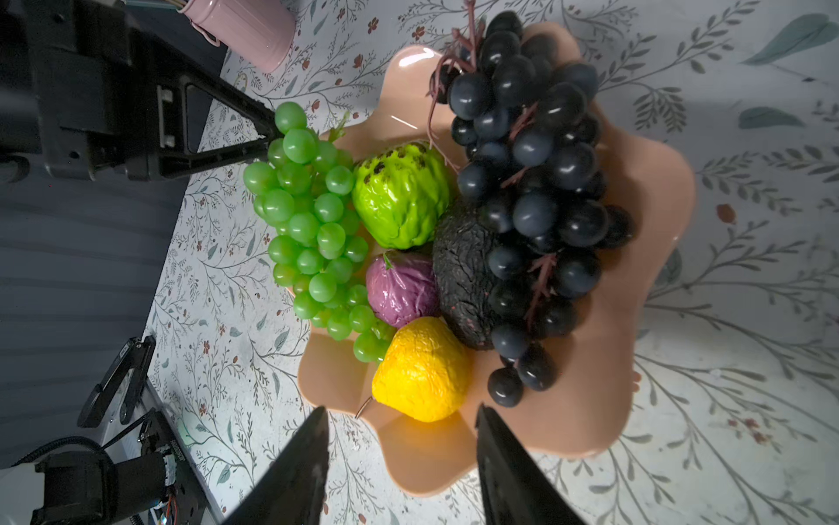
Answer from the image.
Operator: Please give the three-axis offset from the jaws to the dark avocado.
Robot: Right: 32 mm, up: 21 mm, forward: 91 mm
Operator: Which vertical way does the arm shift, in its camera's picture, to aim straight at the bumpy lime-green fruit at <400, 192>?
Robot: Up
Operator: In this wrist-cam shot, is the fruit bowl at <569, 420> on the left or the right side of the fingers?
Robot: Right
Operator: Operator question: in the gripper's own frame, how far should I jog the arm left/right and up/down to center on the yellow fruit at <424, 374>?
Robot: Right: 9 mm, down: 35 mm
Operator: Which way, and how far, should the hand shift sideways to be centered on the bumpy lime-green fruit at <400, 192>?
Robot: Left: 5 mm
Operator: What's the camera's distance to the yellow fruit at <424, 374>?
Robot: 157 mm
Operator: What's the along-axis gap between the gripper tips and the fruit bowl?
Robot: 21 mm
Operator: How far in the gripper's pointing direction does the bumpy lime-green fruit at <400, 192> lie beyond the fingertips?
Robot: 109 mm
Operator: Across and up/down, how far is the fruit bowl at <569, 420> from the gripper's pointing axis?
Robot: Right: 69 mm, down: 26 mm
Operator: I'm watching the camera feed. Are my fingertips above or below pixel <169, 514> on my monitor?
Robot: Above
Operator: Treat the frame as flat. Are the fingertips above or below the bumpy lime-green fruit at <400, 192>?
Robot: Below
